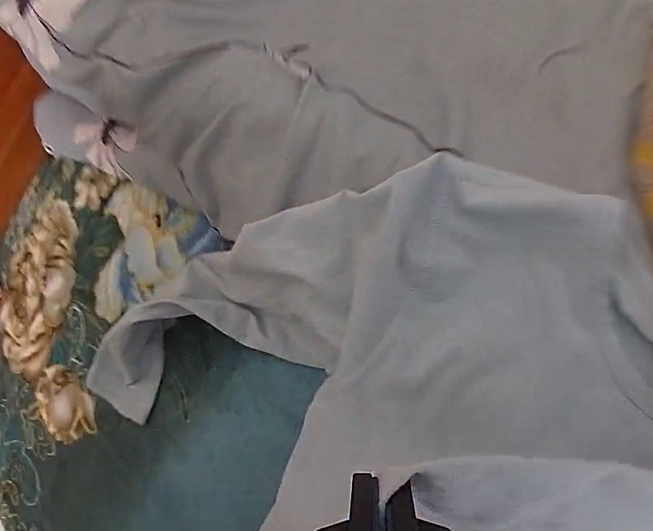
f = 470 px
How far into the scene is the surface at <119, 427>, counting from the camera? 40 cm.
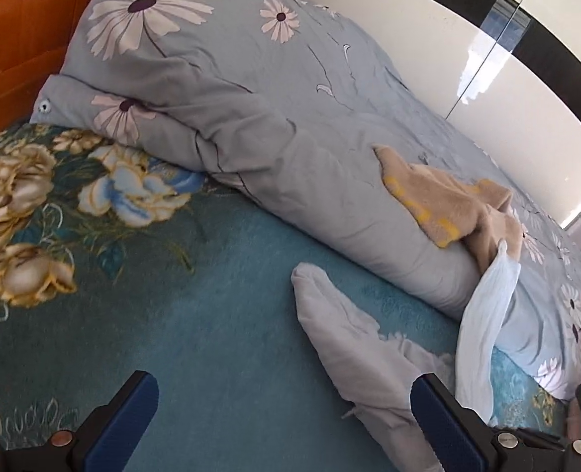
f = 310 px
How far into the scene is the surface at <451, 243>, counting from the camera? 45 cm.
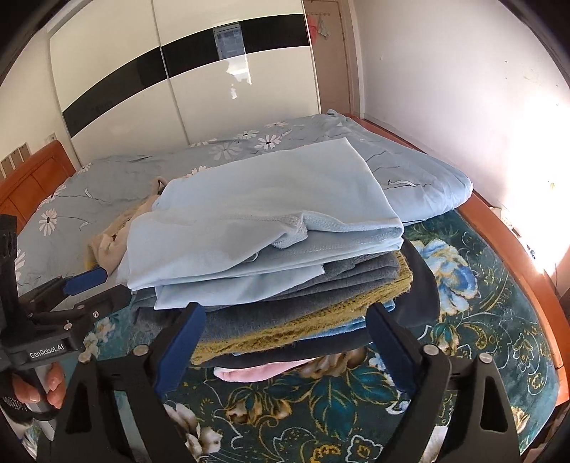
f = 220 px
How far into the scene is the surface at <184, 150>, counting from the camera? 113 cm.
